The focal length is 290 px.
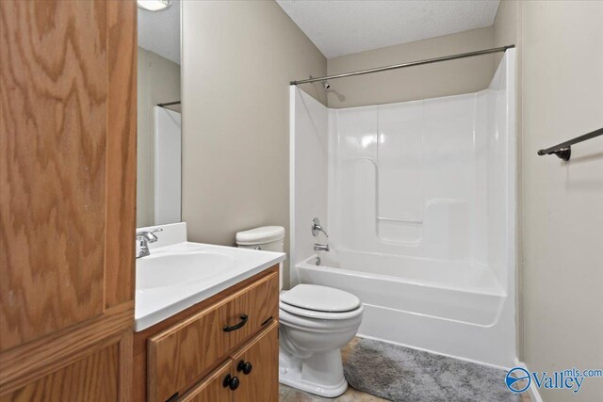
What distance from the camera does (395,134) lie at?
277 centimetres

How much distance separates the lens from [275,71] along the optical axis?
2109 millimetres

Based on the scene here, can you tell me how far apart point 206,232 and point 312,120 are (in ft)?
5.07

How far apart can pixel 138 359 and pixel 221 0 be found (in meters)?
1.77

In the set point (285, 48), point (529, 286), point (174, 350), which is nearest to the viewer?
point (174, 350)

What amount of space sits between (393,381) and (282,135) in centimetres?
175

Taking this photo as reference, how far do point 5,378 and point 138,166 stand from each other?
971mm

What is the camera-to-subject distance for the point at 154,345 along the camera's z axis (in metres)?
0.60

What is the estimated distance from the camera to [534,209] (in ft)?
4.81

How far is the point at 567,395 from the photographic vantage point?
110 centimetres

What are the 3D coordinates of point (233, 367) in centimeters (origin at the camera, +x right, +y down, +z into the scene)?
(-20, 48, 83)

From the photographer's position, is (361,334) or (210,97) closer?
(210,97)

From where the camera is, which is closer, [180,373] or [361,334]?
[180,373]

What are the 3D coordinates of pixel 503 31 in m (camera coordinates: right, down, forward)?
(1.44, -1.20, 2.03)

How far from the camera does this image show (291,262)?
2242mm

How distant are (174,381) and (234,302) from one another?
232 millimetres

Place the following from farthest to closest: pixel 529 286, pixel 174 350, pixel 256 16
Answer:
1. pixel 256 16
2. pixel 529 286
3. pixel 174 350

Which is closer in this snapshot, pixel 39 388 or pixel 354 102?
pixel 39 388

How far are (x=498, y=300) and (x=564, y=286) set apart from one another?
70cm

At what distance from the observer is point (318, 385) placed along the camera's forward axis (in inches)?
60.8

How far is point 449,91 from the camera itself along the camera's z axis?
2.58 metres

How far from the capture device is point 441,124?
2.60 m

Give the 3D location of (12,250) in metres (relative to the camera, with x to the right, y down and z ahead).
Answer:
(-0.37, 0.06, 0.37)
